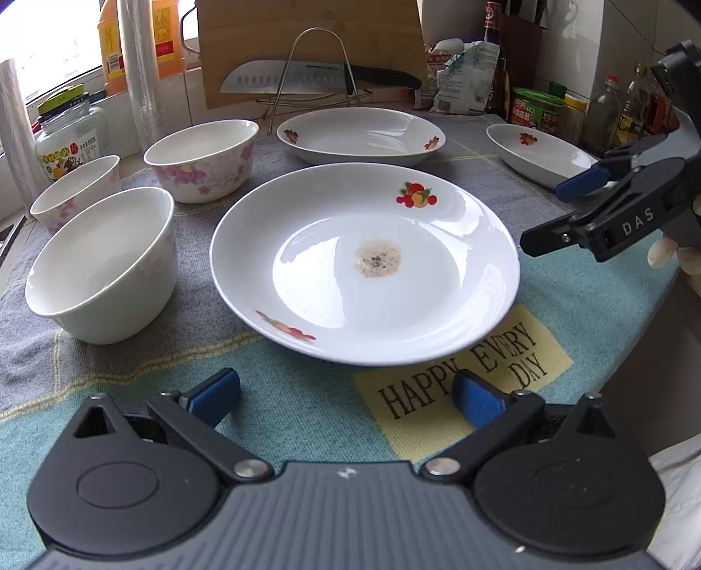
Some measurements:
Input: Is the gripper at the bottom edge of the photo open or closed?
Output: It is open
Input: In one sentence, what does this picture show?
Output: A gripper faces a cloth-covered table with white plates and bowls, while a second gripper reaches in from the right and a knife, a board and various jars and bottles stand in the background.
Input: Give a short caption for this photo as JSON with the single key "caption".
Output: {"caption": "White plates and bowls on a grey and teal tablecloth in front of a gripper"}
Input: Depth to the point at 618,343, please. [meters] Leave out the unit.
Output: 0.162
